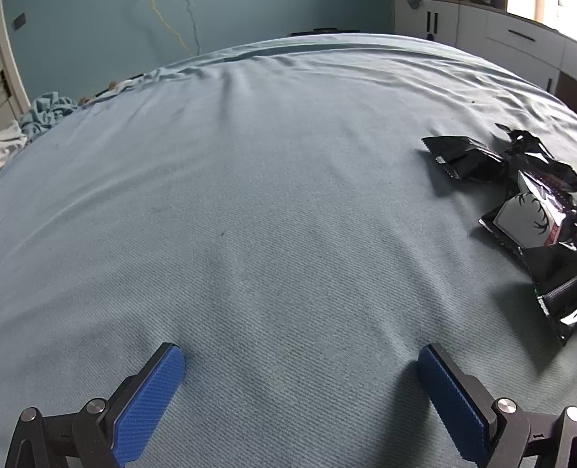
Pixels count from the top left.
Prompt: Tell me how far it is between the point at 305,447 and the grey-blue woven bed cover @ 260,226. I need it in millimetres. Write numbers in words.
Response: One hundred fourteen millimetres

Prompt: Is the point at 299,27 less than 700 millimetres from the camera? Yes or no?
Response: No

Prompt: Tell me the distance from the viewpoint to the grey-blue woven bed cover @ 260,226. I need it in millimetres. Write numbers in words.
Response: One hundred fifty-eight millimetres

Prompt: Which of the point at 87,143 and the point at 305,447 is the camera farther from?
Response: The point at 87,143

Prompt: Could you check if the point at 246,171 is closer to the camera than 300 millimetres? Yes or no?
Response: Yes

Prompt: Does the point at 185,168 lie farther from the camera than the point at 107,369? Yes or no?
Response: Yes

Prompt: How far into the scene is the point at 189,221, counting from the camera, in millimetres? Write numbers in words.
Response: One hundred sixty-eight millimetres

